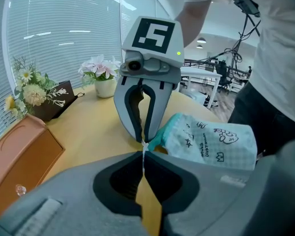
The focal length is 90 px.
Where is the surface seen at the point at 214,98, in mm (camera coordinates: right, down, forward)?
(1936, -515, 2105)

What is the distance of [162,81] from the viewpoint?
5.21 inches

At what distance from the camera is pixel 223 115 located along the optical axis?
1478mm

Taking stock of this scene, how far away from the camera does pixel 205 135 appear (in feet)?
0.466

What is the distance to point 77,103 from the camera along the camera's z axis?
316 mm

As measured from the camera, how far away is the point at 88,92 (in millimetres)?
433

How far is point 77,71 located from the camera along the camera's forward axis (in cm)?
54.3

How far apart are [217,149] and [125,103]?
174 mm

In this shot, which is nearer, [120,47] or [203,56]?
[120,47]

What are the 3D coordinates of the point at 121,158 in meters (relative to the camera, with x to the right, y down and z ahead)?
(-0.029, 0.046, 0.091)

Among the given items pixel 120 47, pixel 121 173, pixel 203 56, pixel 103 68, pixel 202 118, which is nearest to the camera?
pixel 121 173

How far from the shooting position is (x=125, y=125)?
137mm

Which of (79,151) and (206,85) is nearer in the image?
(79,151)

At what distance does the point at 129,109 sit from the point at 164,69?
0.085 meters

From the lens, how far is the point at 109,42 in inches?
26.63

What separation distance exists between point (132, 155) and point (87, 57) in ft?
2.970

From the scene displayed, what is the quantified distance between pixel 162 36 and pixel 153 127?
0.134 m

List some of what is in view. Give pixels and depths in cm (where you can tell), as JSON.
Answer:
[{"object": "white vase", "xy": [105, 87], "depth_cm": 33.2}, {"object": "pouch", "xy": [210, 142], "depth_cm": 13.2}, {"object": "dark box", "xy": [58, 100]}]
